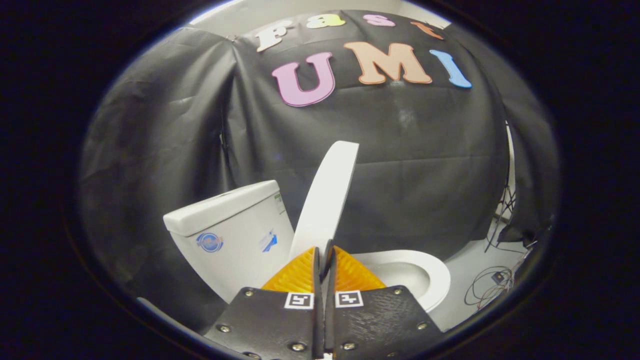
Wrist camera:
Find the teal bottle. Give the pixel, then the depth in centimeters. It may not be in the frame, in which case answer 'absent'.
absent
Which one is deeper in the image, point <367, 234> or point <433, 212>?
Point <367, 234>.
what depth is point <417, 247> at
70.7cm.
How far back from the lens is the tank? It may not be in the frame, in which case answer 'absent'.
27.2cm.
